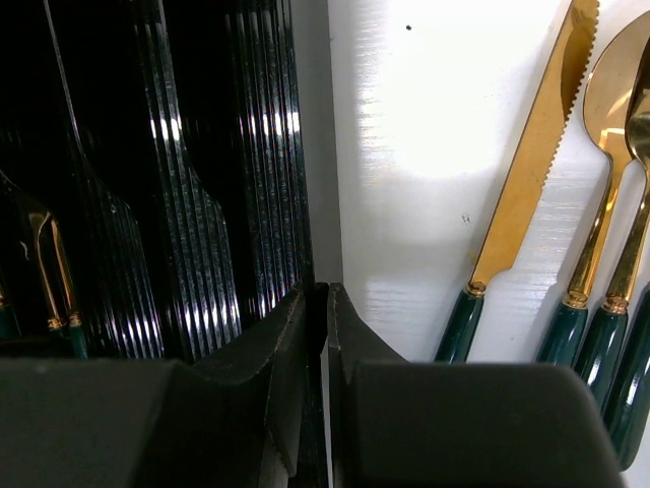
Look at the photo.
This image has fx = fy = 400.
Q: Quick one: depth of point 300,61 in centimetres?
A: 14.9 centimeters
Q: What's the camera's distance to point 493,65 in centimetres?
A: 14.1 centimeters
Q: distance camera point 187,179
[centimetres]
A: 16.5 centimeters
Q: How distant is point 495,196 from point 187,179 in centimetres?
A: 12.4 centimeters
